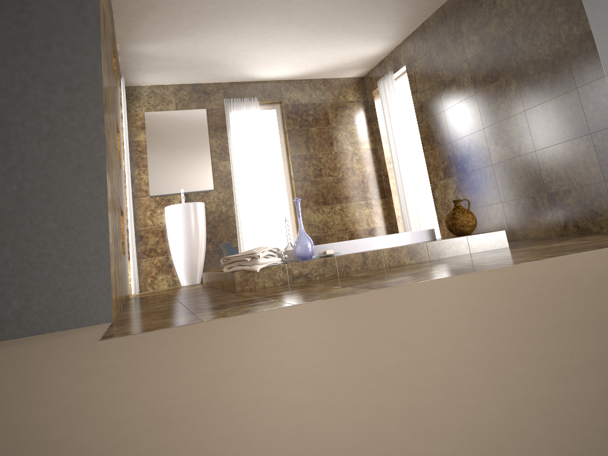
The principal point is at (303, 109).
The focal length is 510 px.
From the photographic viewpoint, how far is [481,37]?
4.93 m

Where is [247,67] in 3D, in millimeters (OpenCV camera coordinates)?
(-711, -532, 6499)

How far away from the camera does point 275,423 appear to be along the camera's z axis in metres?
0.59

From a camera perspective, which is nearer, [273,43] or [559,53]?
[559,53]

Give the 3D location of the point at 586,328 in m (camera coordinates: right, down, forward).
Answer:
(0.46, 0.36, 0.84)

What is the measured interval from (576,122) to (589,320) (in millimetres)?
3428

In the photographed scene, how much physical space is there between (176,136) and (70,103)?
396 cm

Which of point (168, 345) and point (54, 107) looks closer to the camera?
point (168, 345)

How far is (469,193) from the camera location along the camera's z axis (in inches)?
207

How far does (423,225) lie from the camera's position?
20.0 ft

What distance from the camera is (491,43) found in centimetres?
479

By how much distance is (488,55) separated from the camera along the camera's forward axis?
485 centimetres

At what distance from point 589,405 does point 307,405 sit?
1.05 ft

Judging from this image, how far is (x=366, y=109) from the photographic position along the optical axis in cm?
737

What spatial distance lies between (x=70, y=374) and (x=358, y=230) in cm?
591

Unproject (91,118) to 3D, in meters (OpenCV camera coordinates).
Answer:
(-1.06, 0.04, 2.57)

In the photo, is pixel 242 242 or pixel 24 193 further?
pixel 242 242

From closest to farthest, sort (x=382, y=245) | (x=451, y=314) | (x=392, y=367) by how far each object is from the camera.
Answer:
(x=392, y=367), (x=451, y=314), (x=382, y=245)

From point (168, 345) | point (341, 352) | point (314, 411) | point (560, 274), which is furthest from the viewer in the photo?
point (560, 274)

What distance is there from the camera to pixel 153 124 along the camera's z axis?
645 cm

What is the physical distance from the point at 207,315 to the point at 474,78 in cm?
387

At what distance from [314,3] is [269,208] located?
278cm

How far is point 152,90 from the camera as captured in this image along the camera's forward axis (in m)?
6.58
